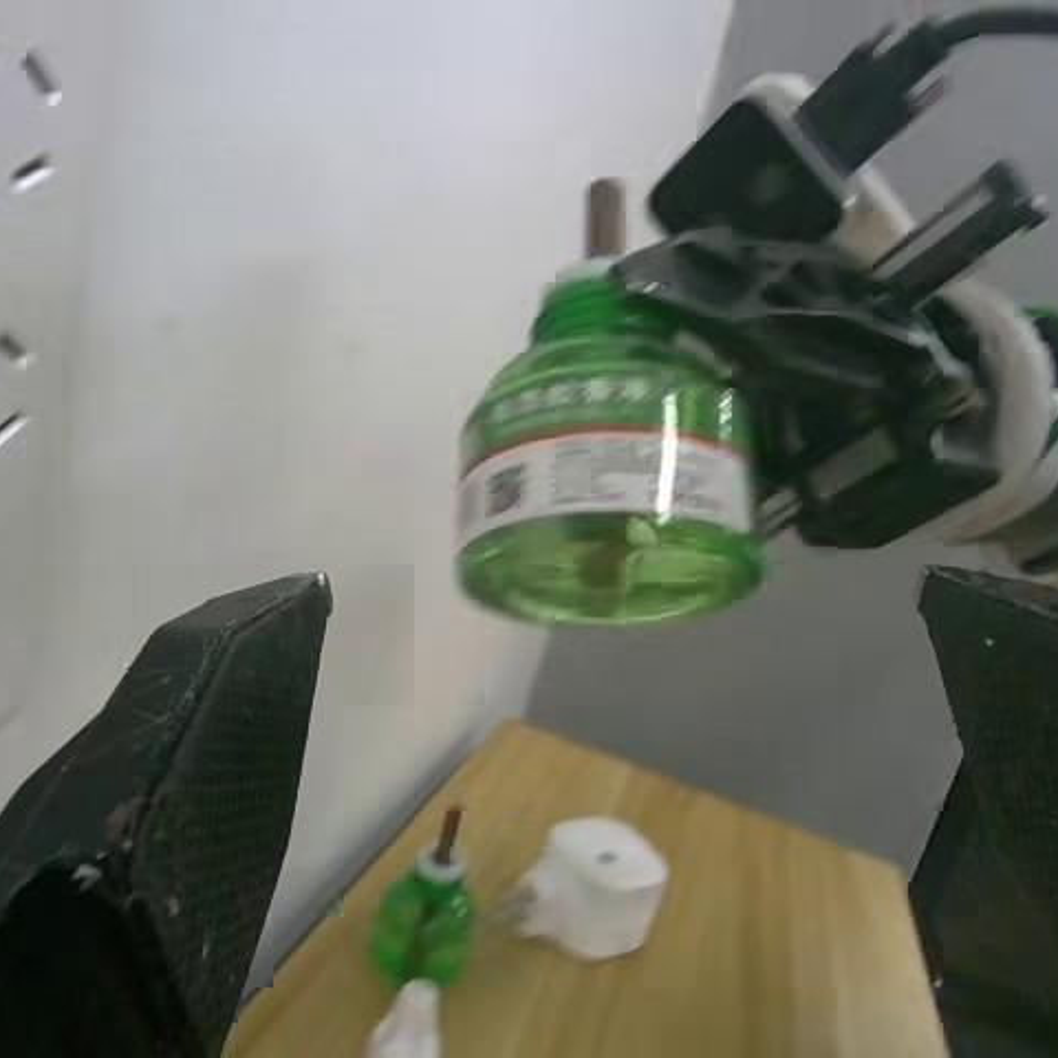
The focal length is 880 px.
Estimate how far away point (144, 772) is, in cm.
6.1
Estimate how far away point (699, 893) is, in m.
0.433
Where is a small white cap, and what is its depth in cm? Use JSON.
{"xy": [411, 1023], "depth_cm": 26.4}
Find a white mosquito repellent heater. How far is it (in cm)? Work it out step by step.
Pixel: (587, 887)
Opposite edges: (564, 953), (617, 820)
Span in pixels = sqrt((617 - 564)^2 + (953 - 820)^2) = 143 px
Actual span ≈ 6.3 cm
Depth = focal length * actual span / span in pixels = 880 * 6.3 / 143 = 38.8 cm
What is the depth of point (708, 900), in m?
0.429
